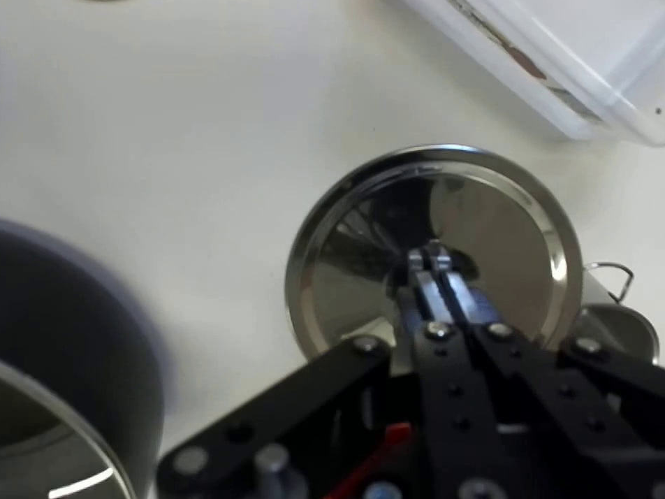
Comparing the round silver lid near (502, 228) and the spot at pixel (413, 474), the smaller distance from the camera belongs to the spot at pixel (413, 474).
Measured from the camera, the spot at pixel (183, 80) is 26.3 cm away.
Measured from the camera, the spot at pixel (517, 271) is 18.4 cm away.
